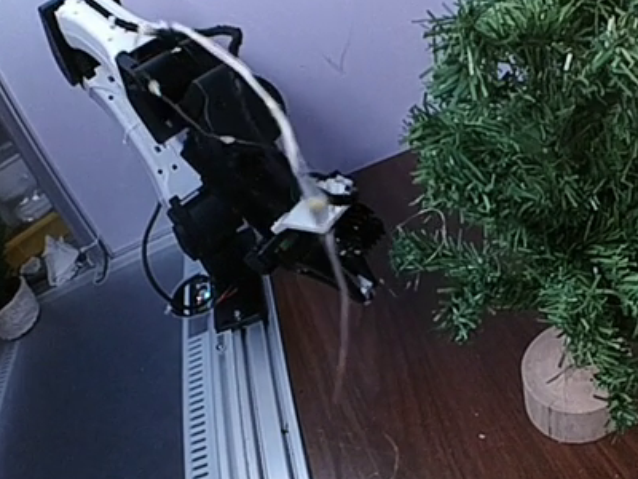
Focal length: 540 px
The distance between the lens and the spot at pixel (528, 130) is 23.4 cm.
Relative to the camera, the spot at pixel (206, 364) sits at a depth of 62.2 cm.
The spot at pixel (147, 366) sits 65.6 cm from the camera.
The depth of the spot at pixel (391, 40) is 79.7 cm.
